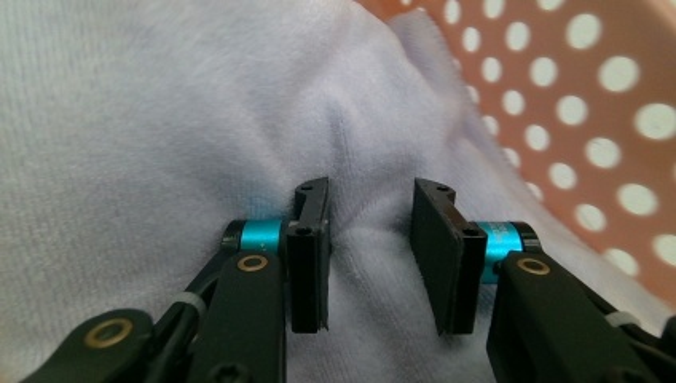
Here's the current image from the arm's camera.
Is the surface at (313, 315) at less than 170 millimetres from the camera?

Yes.

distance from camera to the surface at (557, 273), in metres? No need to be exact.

0.07 metres.

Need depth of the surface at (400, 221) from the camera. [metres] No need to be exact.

0.12 metres.

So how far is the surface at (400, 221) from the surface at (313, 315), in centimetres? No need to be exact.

6 centimetres.

